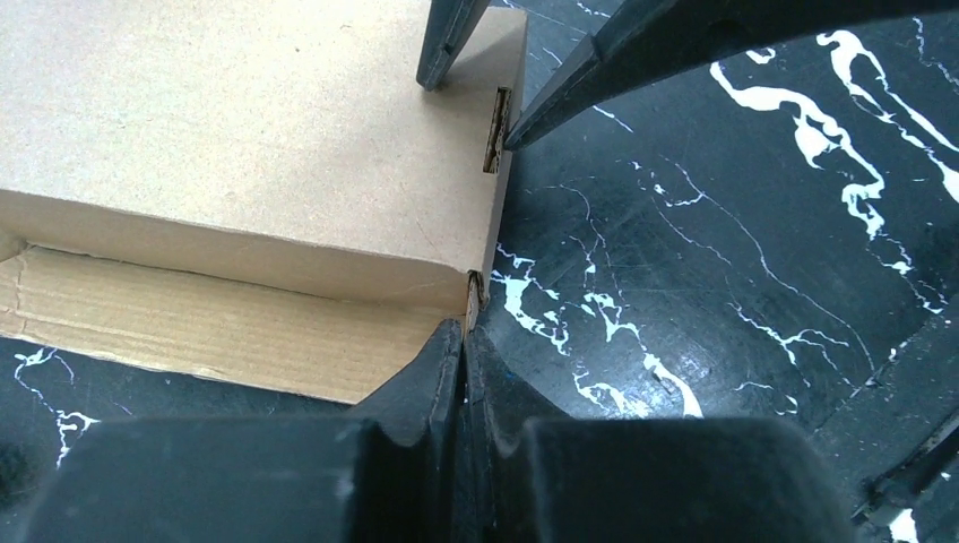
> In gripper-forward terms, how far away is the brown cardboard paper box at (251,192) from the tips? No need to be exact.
27 mm
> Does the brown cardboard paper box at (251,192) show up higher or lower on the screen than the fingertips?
higher
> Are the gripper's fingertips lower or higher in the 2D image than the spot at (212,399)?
higher
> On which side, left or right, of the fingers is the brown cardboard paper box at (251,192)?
left
